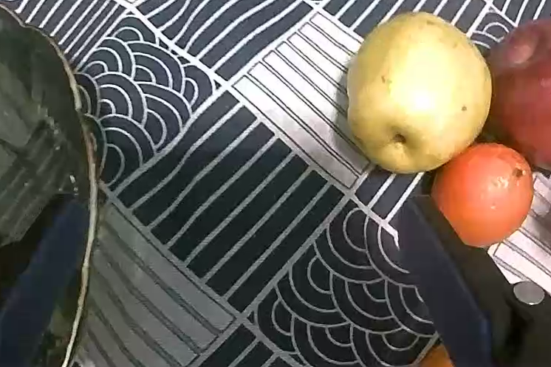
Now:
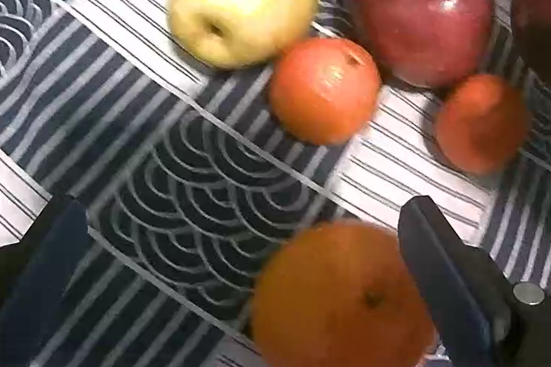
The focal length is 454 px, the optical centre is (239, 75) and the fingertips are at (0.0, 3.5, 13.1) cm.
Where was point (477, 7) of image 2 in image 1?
out of view
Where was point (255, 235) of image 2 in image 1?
[405, 331]
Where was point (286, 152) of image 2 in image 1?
[437, 250]
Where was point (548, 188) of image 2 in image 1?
out of view
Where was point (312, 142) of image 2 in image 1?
[471, 245]
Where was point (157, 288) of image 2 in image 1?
out of view
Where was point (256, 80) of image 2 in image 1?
[415, 178]
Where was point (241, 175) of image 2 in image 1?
[396, 272]
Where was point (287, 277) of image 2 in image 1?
out of view
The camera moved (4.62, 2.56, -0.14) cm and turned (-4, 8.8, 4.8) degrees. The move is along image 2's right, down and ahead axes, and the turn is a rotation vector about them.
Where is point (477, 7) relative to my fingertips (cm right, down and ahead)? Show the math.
Match in image 1: out of view, so can't triangulate
Estimated depth ≈ 17.6 cm
Right of the camera ≈ 10.3 cm
Down from the camera ≈ -3.0 cm
Offset = (right, down, depth) − fingertips = (10.3, -3.0, 17.6) − (0.0, 3.5, 13.1) = (10.3, -6.5, 4.5) cm
Would closing now pinch that exact spot? no
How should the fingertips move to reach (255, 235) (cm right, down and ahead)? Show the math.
Match in image 1: (405, 331)
Lens distortion: too large to triangulate
Estimated depth ≈ 18.1 cm
Right of the camera ≈ 0.7 cm
Down from the camera ≈ 6.7 cm
Offset = (right, down, depth) − fingertips = (0.7, 6.7, 18.1) − (0.0, 3.5, 13.1) = (0.7, 3.2, 5.0) cm
Would closing now pinch that exact spot? no
